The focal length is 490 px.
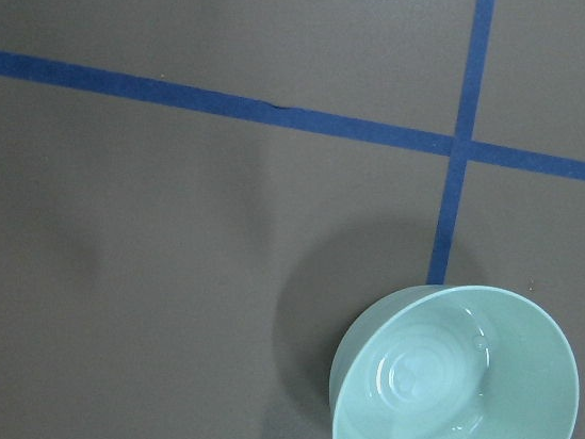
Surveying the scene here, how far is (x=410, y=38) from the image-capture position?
0.238 meters

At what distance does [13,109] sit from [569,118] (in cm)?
26.8

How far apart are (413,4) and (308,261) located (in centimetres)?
13.3

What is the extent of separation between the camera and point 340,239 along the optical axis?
0.244 m

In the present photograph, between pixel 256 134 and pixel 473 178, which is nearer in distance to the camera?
pixel 256 134

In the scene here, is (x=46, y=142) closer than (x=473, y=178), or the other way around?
(x=46, y=142)

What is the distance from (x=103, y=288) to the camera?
0.225 meters

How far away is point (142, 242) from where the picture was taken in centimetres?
22.6

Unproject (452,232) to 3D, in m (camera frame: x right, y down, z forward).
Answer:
(0.083, 0.007, 0.255)

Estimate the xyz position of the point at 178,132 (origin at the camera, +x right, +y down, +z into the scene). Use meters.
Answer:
(-0.051, -0.039, 0.223)

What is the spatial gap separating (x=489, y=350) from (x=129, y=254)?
0.190 meters

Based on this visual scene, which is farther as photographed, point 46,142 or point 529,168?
point 529,168

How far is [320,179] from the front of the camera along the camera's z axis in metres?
0.238

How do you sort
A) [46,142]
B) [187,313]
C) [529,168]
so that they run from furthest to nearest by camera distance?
[529,168] > [187,313] > [46,142]

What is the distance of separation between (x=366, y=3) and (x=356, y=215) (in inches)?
3.91

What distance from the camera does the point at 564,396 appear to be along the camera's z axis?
0.763ft

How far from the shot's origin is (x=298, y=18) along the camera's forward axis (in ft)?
0.743

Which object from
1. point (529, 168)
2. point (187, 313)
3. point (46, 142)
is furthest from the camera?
point (529, 168)

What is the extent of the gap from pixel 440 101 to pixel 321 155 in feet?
0.216

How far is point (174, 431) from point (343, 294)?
10.6 centimetres

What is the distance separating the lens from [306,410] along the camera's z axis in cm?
25.2

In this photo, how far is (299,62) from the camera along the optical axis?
0.229 metres

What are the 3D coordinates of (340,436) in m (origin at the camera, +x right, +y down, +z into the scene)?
(0.022, 0.101, 0.228)
